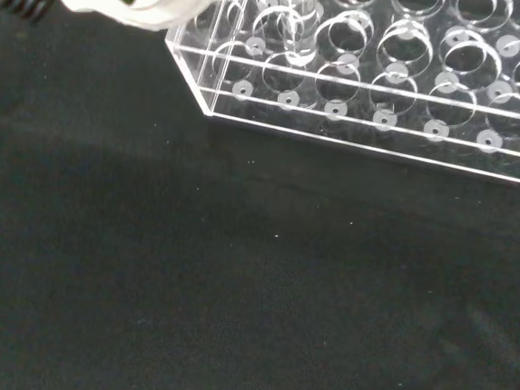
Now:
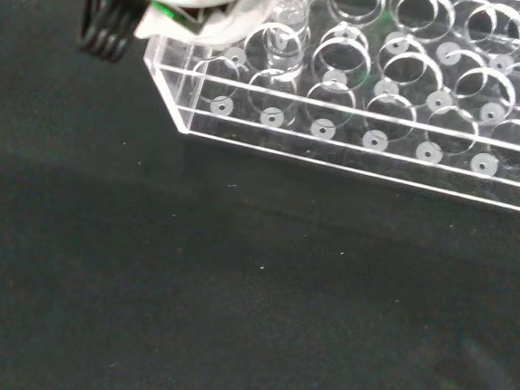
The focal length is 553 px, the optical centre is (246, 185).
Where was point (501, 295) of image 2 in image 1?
[505, 263]
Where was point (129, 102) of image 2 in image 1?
[159, 88]
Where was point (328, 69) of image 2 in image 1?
[339, 52]
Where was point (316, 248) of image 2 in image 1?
[327, 218]
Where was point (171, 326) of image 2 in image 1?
[193, 288]
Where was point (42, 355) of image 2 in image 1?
[79, 311]
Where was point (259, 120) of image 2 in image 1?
[276, 100]
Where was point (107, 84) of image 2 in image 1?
[140, 73]
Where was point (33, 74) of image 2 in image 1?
[76, 66]
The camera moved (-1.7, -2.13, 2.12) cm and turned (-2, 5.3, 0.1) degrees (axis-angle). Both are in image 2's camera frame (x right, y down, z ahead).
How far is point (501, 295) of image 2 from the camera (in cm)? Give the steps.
Same point in image 1: (505, 263)
Lens distortion: small
Without the rotation = (505, 263) rotated by (2, -5.3, -0.1) degrees = (444, 240)
Disparity in x = 444 - 501 = -57 px
Pixels from centre = 444 - 246 = 198 px
Depth = (focal length · move right - pixels from centre · move ahead) / disparity = (553 · (-1.7) - 198 · 2.12) / (-57) = (-940.1 - 419.76) / (-57) = -1359.86 / (-57) = 23.9 cm
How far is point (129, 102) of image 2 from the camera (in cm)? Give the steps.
Same point in image 1: (159, 88)
Lens distortion: small
Without the rotation = (159, 88) rotated by (2, -5.3, -0.1) degrees = (105, 66)
Disparity in y = 66 - 102 = -36 px
Pixels from centre = 66 - 185 = -119 px
Depth = (focal length · move down - pixels from centre · move ahead) / disparity = (553 · (-2.13) - (-119) · 2.12) / (-36) = (-1177.89 - (-252.28)) / (-36) = -925.61 / (-36) = 25.7 cm
